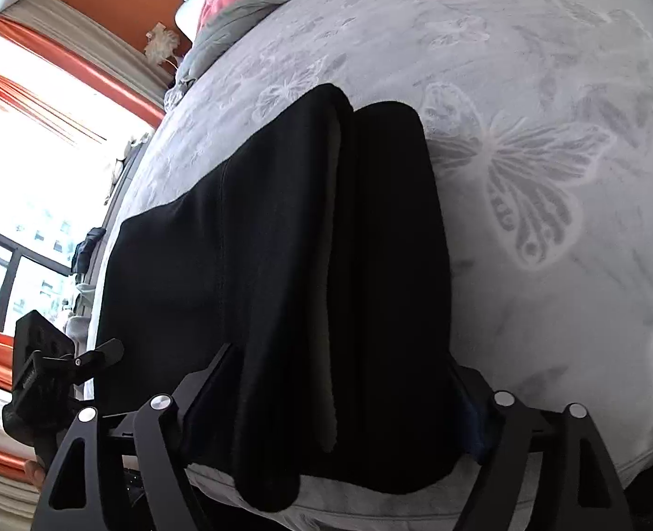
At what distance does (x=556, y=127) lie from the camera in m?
0.100

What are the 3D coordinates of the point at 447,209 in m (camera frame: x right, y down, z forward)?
(0.057, -0.026, 0.125)

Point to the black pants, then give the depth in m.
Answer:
(295, 252), 0.106 m

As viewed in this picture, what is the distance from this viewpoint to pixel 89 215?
146.9 centimetres

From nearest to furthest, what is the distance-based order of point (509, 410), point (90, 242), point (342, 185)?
point (509, 410), point (342, 185), point (90, 242)

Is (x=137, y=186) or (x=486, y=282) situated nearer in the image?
(x=486, y=282)

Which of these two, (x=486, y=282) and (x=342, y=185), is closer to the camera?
(x=486, y=282)

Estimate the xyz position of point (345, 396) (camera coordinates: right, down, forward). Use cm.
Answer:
(0.7, 4.9, 10.0)

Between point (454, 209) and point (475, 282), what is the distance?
3.7 cm

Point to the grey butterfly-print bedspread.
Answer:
[540, 173]

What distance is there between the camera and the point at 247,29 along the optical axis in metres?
0.757

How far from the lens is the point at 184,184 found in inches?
13.55

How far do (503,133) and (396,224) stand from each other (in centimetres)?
8.3

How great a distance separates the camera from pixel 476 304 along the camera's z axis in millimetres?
103

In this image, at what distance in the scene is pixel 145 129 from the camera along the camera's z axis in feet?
5.181

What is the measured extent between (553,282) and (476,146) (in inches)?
3.17

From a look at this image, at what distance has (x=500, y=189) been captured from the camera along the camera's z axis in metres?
0.112

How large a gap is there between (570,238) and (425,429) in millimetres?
96

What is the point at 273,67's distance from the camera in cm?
35.6
